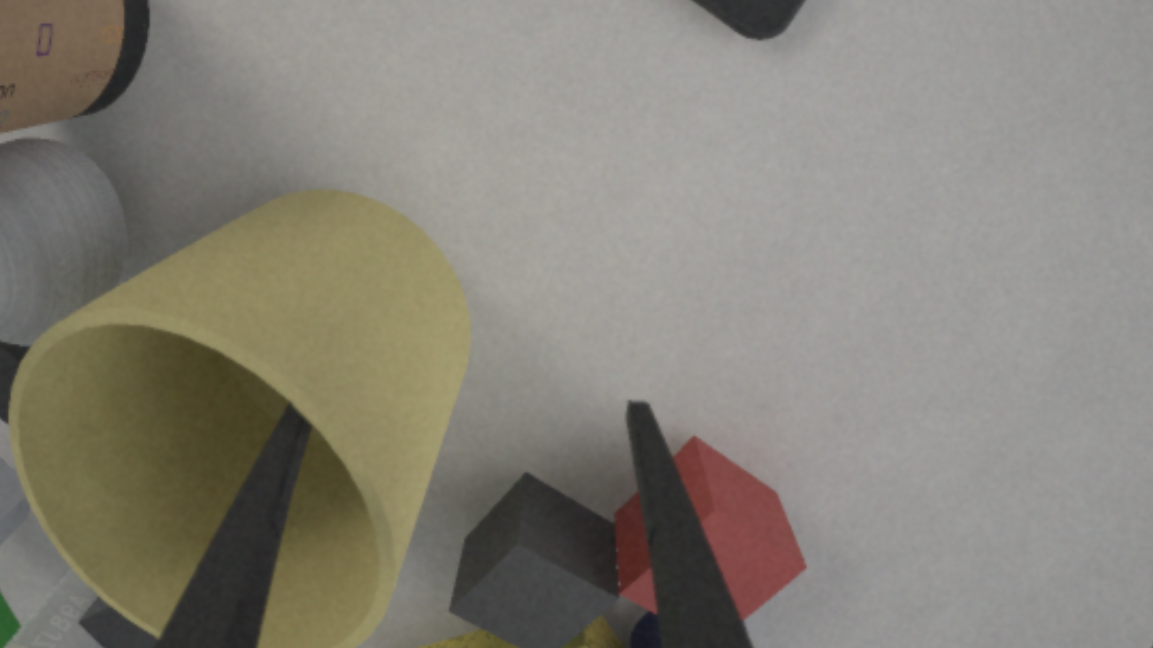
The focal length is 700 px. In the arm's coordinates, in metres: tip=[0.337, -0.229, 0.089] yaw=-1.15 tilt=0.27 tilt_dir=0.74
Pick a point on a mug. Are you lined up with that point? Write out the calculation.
Mug: pixel (195, 420)
Where the gripper would land: (512, 255)
Error right in the image ≈ -0.096 m
Error up in the image ≈ -0.047 m
Image right, in the arm's axes = (cos(yaw), sin(yaw)) = (cos(-1.15), sin(-1.15)) = (0.408, -0.913)
Image up, in the arm's axes = (-sin(yaw), cos(yaw)) = (0.913, 0.408)
Move = error right × image right + error up × image up = -0.096 × (0.408, -0.913) + (-0.047) × (0.913, 0.408) = (-0.082, 0.068) m
New position = tip + move = (0.337, -0.229) + (-0.082, 0.068) = (0.255, -0.161) m
Length of the move = √((-0.082)² + 0.068²) = 0.107 m
Lined up (within 0.02 m)? 0.107 ≥ 0.02, so no
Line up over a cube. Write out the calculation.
Cube: pixel (537, 569)
Where the gripper would land: (512, 255)
Error right in the image ≈ 0.012 m
Error up in the image ≈ -0.089 m
Image right, in the arm's axes = (cos(yaw), sin(yaw)) = (cos(-1.15), sin(-1.15)) = (0.408, -0.913)
Image up, in the arm's axes = (-sin(yaw), cos(yaw)) = (0.913, 0.408)
Move = error right × image right + error up × image up = 0.012 × (0.408, -0.913) + (-0.089) × (0.913, 0.408) = (-0.076, -0.047) m
New position = tip + move = (0.337, -0.229) + (-0.076, -0.047) = (0.261, -0.276) m
Length of the move = √((-0.076)² + (-0.047)²) = 0.089 m
Lined up already (within 0.02 m)? 0.089 ≥ 0.02, so no
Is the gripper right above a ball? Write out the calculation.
Ball: pixel (28, 238)
Where the gripper would land: (512, 255)
Error right in the image ≈ -0.131 m
Error up in the image ≈ 0.017 m
Image right, in the arm's axes = (cos(yaw), sin(yaw)) = (cos(-1.15), sin(-1.15)) = (0.408, -0.913)
Image up, in the arm's axes = (-sin(yaw), cos(yaw)) = (0.913, 0.408)
Move = error right × image right + error up × image up = -0.131 × (0.408, -0.913) + 0.017 × (0.913, 0.408) = (-0.038, 0.127) m
New position = tip + move = (0.337, -0.229) + (-0.038, 0.127) = (0.299, -0.102) m
Length of the move = √((-0.038)² + 0.127²) = 0.133 m
Lined up (within 0.02 m)? 0.133 ≥ 0.02, so no
